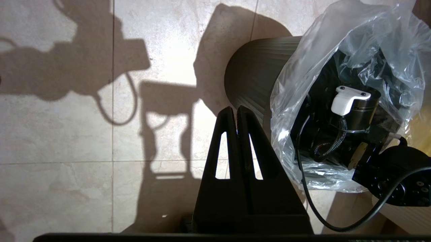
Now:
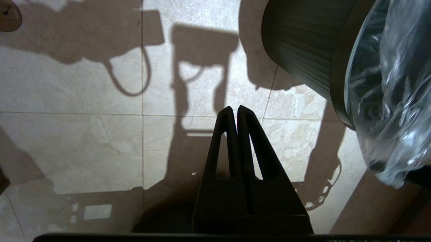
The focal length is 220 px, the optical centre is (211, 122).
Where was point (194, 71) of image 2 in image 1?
[161, 120]
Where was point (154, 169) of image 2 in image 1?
[124, 214]
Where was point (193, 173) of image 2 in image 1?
[163, 216]
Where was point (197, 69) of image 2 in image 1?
[163, 118]
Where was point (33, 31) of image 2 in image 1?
[10, 90]
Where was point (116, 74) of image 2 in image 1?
[87, 125]
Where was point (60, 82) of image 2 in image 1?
[32, 134]
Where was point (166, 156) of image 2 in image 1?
[136, 199]
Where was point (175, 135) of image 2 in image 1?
[144, 179]
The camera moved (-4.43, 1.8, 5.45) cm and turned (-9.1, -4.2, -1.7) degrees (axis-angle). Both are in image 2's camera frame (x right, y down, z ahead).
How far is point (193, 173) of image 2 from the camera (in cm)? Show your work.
Match in image 1: (163, 216)
Lens distortion: small
With the camera's turn undone = (163, 216) rotated by (9.1, 4.2, 1.7) degrees = (180, 175)
Disparity in x = 180 - 193 = -13 px
Pixels from centre = 180 - 211 = -31 px
Depth = (focal length * move right - pixels from centre * move ahead) / disparity = (220 * (-4.43) - (-31) * 5.45) / (-13) = (-974.6 - (-168.95)) / (-13) = -805.65 / (-13) = 62.0 cm
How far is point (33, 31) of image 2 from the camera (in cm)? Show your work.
Match in image 1: (10, 90)
Lens distortion: small
With the camera's turn undone = (10, 90) rotated by (9.1, 4.2, 1.7) degrees = (33, 51)
Disparity in y = 51 - 31 = 20 px
Pixels from centre = 51 - 122 = -71 px
Depth = (focal length * move down - pixels from centre * move ahead) / disparity = (220 * 1.8 - (-71) * 5.45) / 20 = (396 - (-386.95)) / 20 = 782.95 / 20 = 39.1 cm
